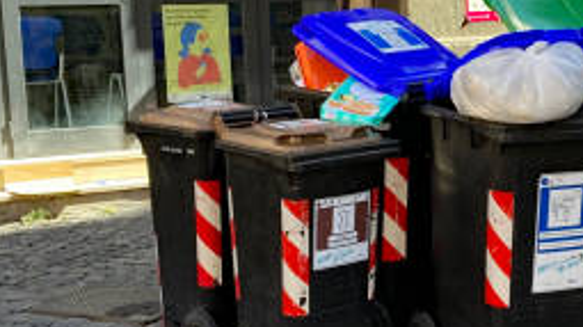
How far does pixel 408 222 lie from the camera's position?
198 inches

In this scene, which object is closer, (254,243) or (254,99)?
(254,243)

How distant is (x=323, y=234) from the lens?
4469 mm

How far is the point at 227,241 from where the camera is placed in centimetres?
503

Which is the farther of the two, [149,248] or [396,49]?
[149,248]

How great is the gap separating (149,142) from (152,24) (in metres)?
3.88

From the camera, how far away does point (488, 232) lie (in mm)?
4448

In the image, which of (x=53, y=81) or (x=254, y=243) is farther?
(x=53, y=81)

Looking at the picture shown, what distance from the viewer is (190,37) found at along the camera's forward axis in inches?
360

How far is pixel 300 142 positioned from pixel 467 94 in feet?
2.20

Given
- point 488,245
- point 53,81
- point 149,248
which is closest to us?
point 488,245

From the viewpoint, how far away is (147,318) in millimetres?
5849

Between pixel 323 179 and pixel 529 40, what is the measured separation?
116 cm

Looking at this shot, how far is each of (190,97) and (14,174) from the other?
153 cm

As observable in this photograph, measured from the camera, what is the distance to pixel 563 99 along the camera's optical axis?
4.18 m

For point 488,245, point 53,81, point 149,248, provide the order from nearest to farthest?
1. point 488,245
2. point 149,248
3. point 53,81

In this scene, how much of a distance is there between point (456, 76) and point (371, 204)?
0.63 metres

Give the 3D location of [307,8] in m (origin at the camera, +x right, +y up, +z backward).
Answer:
(0.14, 1.29, -9.55)

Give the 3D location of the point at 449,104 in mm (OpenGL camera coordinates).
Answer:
(665, 251, -4803)

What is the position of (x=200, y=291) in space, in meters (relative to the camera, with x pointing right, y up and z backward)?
(-0.40, -0.57, -5.13)

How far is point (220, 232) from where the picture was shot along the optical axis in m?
5.02

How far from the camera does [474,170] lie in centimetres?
449

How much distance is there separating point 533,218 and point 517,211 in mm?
72
